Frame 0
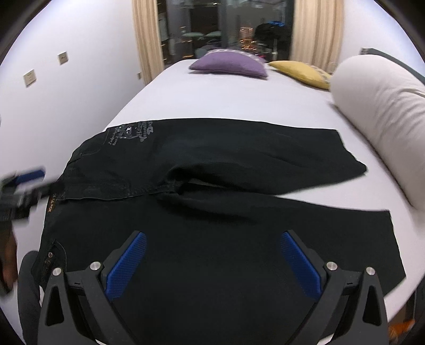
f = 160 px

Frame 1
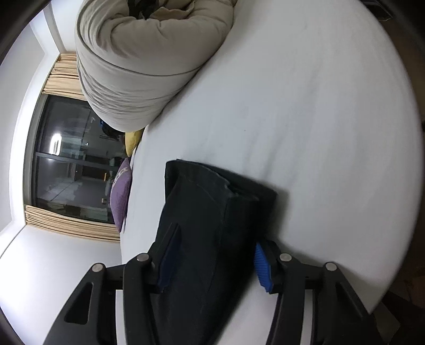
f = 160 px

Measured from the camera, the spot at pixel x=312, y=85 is 8.5cm away.
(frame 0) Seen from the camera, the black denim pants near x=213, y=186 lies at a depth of 22.7cm.
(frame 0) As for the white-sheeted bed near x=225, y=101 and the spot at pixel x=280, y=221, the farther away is the white-sheeted bed near x=225, y=101.
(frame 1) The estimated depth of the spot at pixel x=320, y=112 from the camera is 8.0cm.
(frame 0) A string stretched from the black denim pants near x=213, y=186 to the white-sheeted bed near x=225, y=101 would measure 31.7cm.
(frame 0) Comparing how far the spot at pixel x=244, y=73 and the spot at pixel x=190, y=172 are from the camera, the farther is the spot at pixel x=244, y=73.
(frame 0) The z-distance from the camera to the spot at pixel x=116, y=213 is 19.8cm.
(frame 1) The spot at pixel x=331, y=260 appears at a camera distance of 6.3cm.
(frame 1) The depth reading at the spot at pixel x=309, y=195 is 8.4cm.
